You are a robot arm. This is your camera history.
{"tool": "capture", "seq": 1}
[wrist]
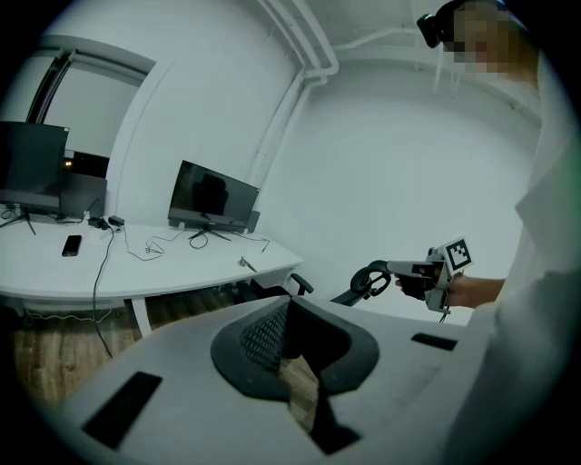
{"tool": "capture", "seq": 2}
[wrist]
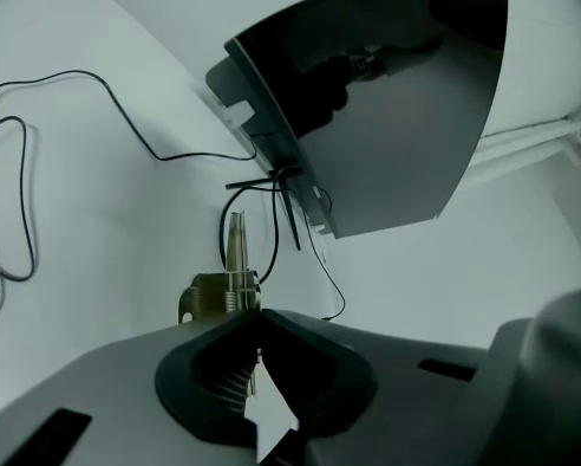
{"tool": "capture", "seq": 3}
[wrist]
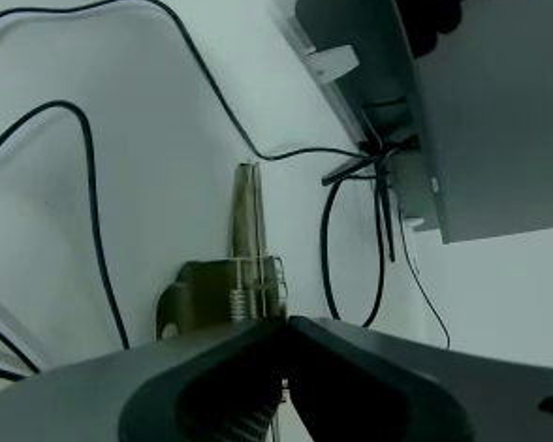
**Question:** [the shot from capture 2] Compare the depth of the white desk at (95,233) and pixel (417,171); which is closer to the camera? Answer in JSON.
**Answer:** {"estimate": "white desk at (95,233)"}

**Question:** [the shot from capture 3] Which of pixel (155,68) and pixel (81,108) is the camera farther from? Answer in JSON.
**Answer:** {"estimate": "pixel (155,68)"}

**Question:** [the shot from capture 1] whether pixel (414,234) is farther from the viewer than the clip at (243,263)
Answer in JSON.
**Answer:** {"estimate": true}

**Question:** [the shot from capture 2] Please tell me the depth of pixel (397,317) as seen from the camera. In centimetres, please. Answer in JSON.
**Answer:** {"estimate_cm": 88.3}

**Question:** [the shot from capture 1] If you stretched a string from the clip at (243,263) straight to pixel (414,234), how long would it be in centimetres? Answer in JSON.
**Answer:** {"estimate_cm": 131.3}

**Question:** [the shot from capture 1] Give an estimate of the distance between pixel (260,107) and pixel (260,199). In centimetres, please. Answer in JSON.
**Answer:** {"estimate_cm": 92.3}

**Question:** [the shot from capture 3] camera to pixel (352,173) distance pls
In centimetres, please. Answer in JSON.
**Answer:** {"estimate_cm": 34.9}

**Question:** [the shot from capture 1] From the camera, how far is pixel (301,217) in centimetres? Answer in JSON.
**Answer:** {"estimate_cm": 143.0}

